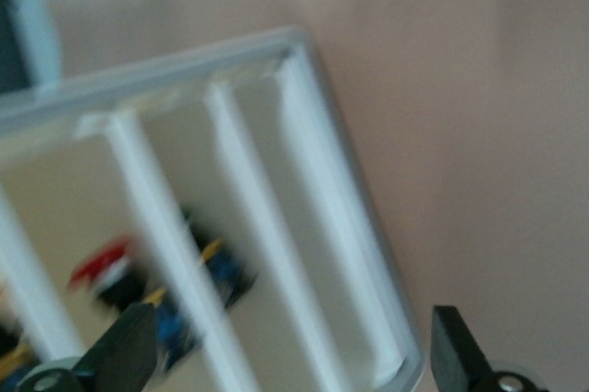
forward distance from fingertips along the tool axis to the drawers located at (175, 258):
7.7 cm
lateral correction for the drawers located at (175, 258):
left by 6.6 cm
